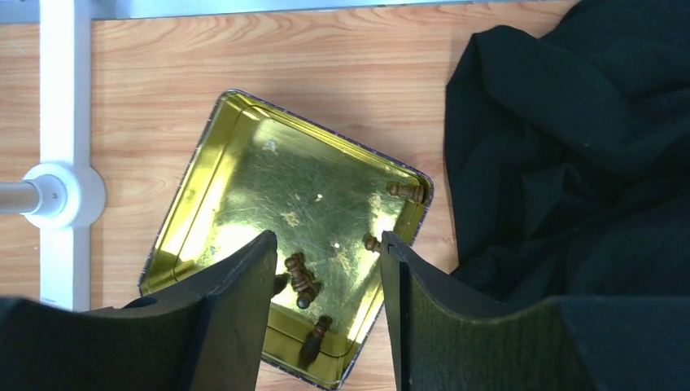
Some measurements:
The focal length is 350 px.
- So how far away from us is the shiny gold tin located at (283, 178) in this picture?
- About 298 mm.
- How should I move, left or right, to get my gripper in line with the dark brown pawn located at (310, 349)?
- Left.
- Looking at the image, how far left or right of the fingertips is the shiny gold tin?
- Left: 44 mm.
- What's the depth to the dark brown pawn located at (310, 349)?
- About 284 mm.
